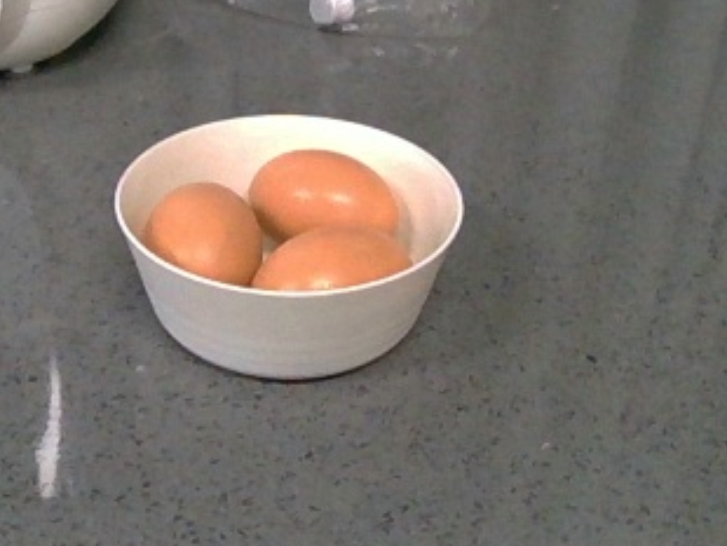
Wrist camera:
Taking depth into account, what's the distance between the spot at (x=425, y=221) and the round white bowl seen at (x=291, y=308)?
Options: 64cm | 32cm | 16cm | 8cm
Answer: 8cm
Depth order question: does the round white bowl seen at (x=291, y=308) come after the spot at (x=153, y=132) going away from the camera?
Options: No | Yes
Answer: No
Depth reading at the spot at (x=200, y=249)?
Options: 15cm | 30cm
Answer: 30cm
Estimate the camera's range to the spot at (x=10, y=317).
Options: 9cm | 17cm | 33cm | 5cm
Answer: 33cm
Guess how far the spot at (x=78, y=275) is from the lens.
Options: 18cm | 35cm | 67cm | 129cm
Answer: 35cm
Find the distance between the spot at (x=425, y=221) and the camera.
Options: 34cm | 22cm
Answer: 34cm
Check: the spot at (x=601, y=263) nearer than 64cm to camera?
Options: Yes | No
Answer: Yes
